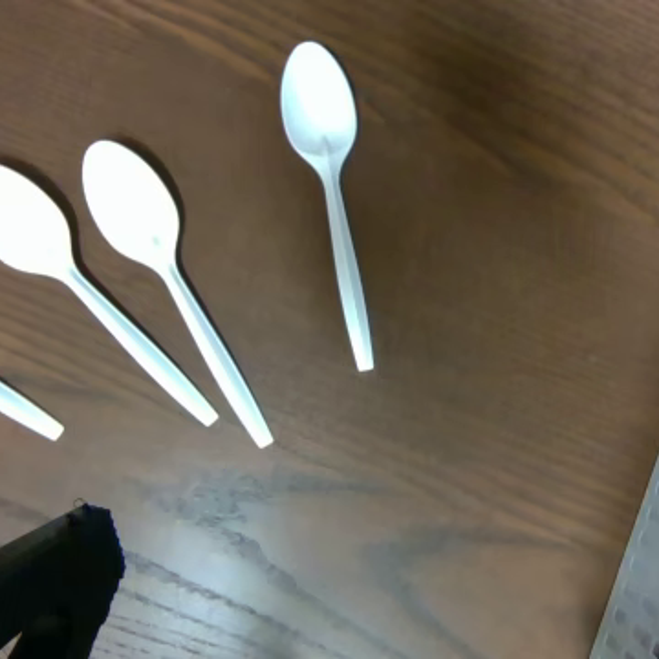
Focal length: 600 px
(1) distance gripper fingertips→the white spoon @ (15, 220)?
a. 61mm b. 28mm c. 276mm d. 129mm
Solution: c
